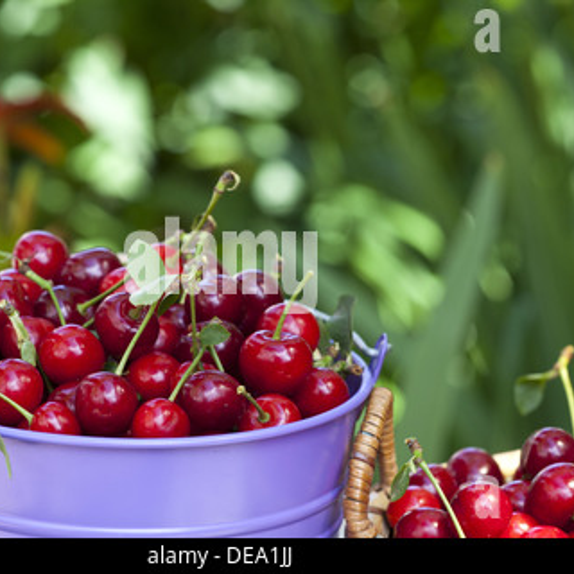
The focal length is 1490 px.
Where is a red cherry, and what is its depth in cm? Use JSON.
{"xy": [275, 363], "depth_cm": 46.4}
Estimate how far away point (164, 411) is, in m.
0.443
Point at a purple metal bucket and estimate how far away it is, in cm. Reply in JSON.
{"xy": [124, 479], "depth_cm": 43.5}
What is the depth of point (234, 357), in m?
0.488
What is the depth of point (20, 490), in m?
0.442
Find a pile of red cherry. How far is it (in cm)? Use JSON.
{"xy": [103, 345], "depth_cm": 48.2}
